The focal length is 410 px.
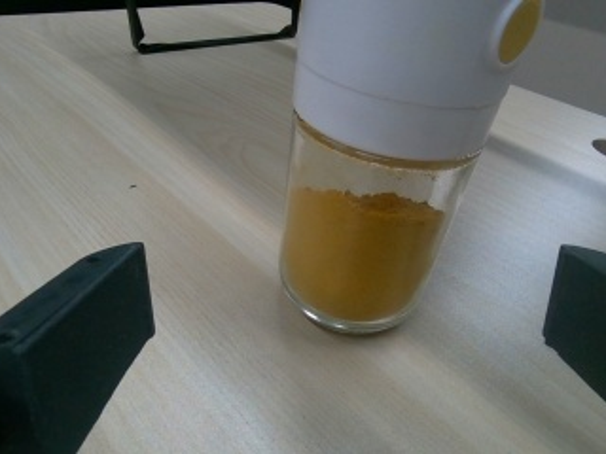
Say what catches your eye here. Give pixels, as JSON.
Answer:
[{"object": "glass spice jar", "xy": [374, 237]}]

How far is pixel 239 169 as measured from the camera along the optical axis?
0.258m

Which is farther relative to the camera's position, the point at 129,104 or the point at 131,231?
the point at 129,104

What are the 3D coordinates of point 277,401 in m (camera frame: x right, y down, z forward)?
(-0.009, 0.061, 0.144)

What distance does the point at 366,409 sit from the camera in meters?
0.145

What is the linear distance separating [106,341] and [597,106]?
167.2cm

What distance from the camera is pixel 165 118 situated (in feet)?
0.992

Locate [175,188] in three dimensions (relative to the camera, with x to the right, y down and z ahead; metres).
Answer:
(-0.073, -0.022, 0.236)

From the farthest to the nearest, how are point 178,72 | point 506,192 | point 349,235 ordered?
1. point 178,72
2. point 506,192
3. point 349,235

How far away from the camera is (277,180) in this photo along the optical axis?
0.254m

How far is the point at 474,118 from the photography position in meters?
0.115

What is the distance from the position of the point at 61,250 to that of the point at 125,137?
11.2 cm

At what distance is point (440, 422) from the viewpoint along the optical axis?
0.144 metres

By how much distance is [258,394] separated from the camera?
0.145 m

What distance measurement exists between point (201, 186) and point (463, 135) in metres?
0.162

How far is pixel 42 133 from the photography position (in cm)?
26.8

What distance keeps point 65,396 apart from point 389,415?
4.48 inches

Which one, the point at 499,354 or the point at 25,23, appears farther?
the point at 25,23
